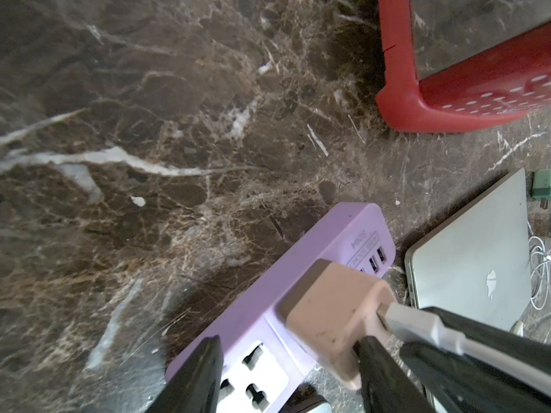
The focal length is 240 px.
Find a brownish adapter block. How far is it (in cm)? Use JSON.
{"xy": [332, 302], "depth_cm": 10.7}
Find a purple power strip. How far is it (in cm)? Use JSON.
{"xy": [349, 238], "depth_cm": 15.2}
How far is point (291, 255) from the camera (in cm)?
15.5
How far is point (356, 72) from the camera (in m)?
0.191
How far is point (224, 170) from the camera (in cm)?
14.0
